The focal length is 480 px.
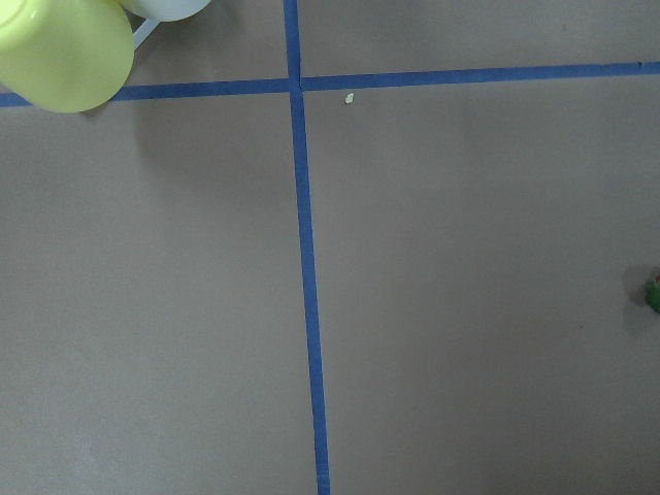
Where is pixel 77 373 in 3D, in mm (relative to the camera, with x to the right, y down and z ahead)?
(-188, 92, 357)

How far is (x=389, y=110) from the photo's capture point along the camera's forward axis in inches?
14.09

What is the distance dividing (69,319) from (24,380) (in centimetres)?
5.7

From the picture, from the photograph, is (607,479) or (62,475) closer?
(62,475)

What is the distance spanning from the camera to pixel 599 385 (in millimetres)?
387

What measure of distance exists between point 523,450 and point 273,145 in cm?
31.1

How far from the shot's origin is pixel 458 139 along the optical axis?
363 mm

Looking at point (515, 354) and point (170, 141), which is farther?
point (515, 354)

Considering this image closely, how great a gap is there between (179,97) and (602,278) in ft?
1.16

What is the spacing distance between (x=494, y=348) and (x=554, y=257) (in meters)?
0.09

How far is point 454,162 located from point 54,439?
0.37m

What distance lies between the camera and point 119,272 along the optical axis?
13.90 inches

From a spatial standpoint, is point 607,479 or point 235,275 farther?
point 607,479

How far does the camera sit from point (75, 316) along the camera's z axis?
353mm

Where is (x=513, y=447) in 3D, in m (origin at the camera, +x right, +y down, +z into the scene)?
(0.147, 0.158, 0.386)

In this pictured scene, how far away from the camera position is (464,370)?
1.240 ft

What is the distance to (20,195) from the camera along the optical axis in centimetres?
34.4

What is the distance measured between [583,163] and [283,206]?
234mm

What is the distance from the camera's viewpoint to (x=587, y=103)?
0.37 meters

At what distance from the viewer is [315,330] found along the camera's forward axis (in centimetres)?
36.7

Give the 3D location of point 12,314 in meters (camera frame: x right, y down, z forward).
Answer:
(-0.233, 0.047, 0.350)
